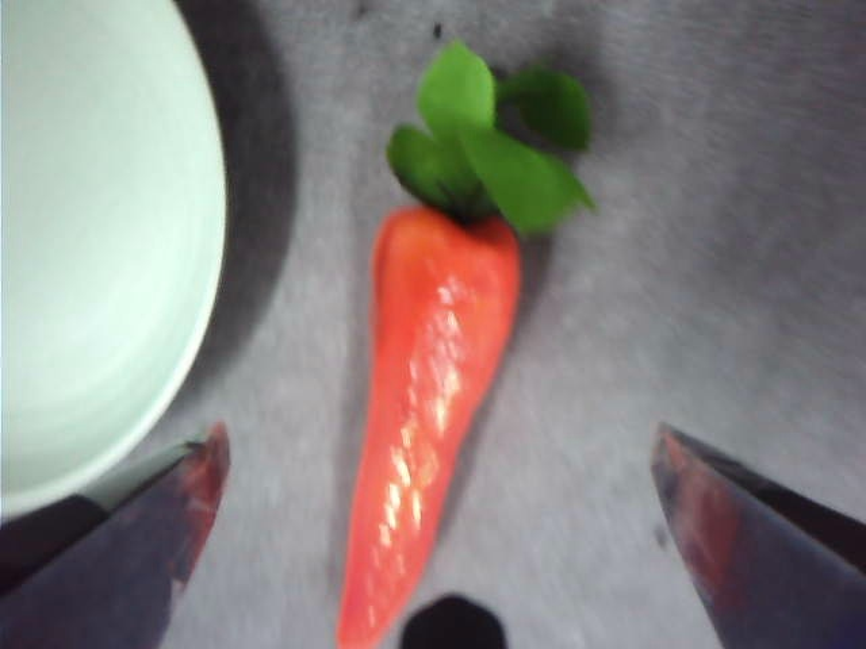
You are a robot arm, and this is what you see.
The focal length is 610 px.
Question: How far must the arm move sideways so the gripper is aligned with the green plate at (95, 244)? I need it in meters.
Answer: 0.118 meters to the left, roughly.

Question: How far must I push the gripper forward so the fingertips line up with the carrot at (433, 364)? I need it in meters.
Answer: Looks like 0.033 meters.

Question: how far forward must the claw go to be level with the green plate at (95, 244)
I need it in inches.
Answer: About 3.5 inches, forward only.

